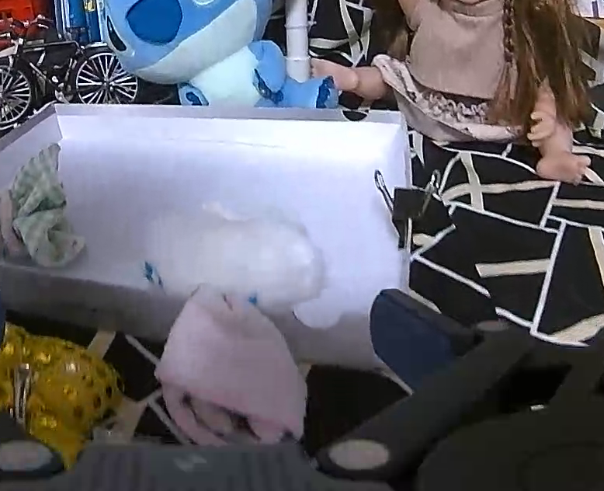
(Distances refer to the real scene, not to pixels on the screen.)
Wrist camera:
Question: From the spot at pixel x=496, y=227, how far is the spot at pixel x=98, y=315? Tell me briefly.
Answer: About 23.9 cm apart.

Question: Please tell me the depth of the spot at pixel x=52, y=376 as seen from the camera. Tell me briefly.
Answer: The camera is 20.7 cm from the spot at pixel x=52, y=376.

Question: What's the distance between the spot at pixel x=144, y=99 and the spot at pixel x=216, y=62? Tell me briefly.
Answer: They're about 13.0 cm apart.

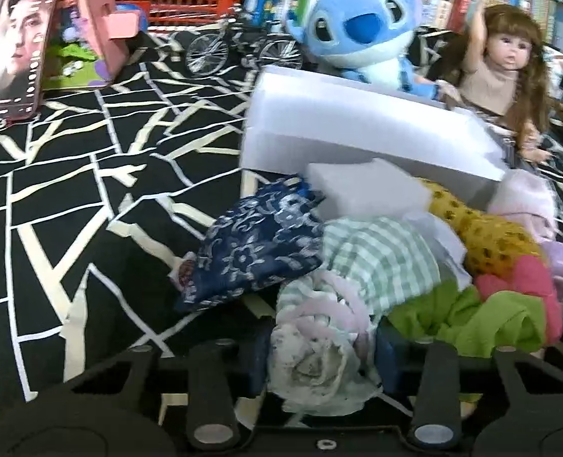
Question: From the spot at pixel x=10, y=263, how far is the spot at pixel x=357, y=380? Tell me briefly.
Answer: About 19.8 cm apart.

Question: Please tell me the depth of the spot at pixel x=107, y=146 as seen from the camera. Tell me briefly.
Answer: The camera is 29.2 cm from the spot at pixel x=107, y=146.

Question: What's the distance between the spot at pixel x=161, y=38 and the spot at pixel x=502, y=290? Tell me briefly.
Answer: They're about 52.6 cm apart.

